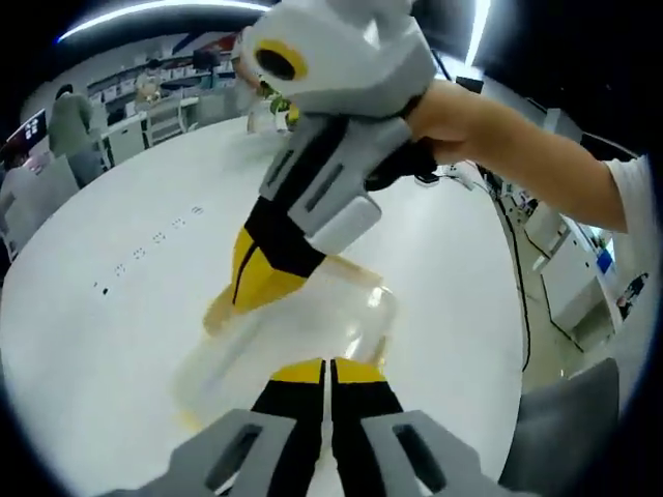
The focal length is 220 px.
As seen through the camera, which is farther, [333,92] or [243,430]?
[333,92]

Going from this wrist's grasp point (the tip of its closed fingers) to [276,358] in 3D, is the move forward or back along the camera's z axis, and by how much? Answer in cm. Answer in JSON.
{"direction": "forward", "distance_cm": 6.8}

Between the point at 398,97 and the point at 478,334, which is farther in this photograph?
the point at 478,334

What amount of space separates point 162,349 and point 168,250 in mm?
150

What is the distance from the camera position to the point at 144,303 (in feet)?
0.63

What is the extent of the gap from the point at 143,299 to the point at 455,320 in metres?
0.41

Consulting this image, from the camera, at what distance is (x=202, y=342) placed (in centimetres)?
18.4

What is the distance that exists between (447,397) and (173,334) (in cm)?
30.5

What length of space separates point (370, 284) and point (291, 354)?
0.435 ft

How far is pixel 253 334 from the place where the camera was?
0.20 m

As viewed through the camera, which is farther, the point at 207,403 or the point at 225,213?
the point at 225,213

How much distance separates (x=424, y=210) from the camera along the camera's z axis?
1.434ft

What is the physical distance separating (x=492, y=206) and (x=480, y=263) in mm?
408

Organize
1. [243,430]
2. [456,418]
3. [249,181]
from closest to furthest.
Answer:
[243,430] → [456,418] → [249,181]

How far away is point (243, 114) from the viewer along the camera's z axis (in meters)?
1.14

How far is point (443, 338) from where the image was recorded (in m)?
0.23

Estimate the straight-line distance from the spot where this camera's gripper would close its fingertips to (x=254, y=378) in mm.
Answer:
104

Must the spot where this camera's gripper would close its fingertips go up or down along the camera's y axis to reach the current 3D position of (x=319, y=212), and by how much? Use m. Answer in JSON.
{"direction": "up", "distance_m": 0.068}

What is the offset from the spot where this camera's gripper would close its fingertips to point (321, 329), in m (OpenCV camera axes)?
(-0.004, 0.026, 0.098)

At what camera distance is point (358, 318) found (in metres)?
0.24

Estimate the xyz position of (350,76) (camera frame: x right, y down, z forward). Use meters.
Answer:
(0.008, -0.062, 0.055)

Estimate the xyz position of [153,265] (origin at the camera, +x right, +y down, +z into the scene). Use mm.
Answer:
(-239, 11, 230)

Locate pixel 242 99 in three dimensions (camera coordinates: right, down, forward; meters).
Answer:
(-0.542, -1.004, 1.048)

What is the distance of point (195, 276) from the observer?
23.4 cm

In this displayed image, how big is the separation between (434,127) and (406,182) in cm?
48.6

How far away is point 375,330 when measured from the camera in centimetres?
23.0

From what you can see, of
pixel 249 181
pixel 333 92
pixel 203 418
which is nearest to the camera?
pixel 333 92
